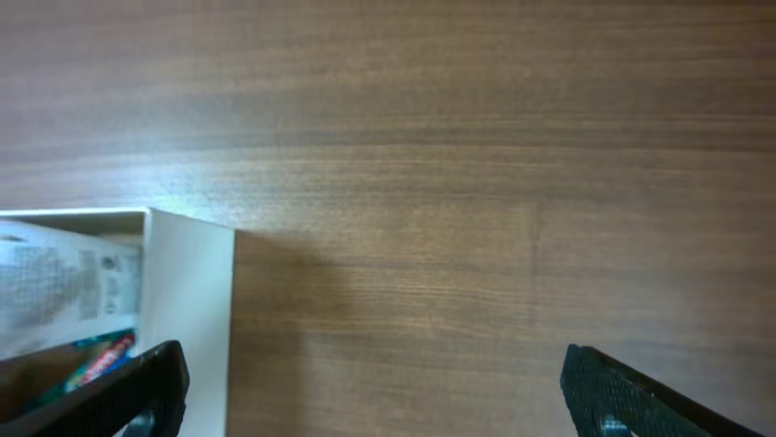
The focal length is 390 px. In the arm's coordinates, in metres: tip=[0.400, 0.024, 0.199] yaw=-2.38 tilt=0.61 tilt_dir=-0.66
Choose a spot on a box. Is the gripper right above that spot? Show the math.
Box: pixel (184, 315)
Spot straight below the gripper: (413, 311)
Offset right in the image ≈ -0.147 m
Offset up in the image ≈ -0.001 m
Image right, in the arm's axes = (cos(yaw), sin(yaw)) = (cos(-2.38), sin(-2.38)) = (-0.724, -0.690)
Image up, in the arm's axes = (-sin(yaw), cos(yaw)) = (0.690, -0.724)
Move = offset right · image right + offset up · image up = -0.147 · (-0.724, -0.690) + (-0.001) · (0.690, -0.724) = (0.106, 0.102) m
Goal = tip + move = (0.400, 0.024) + (0.106, 0.102) = (0.506, 0.126) m
Length of the move = √(0.106² + 0.102²) = 0.147 m
Lined up (within 0.02 m)? 0.147 ≥ 0.02, so no
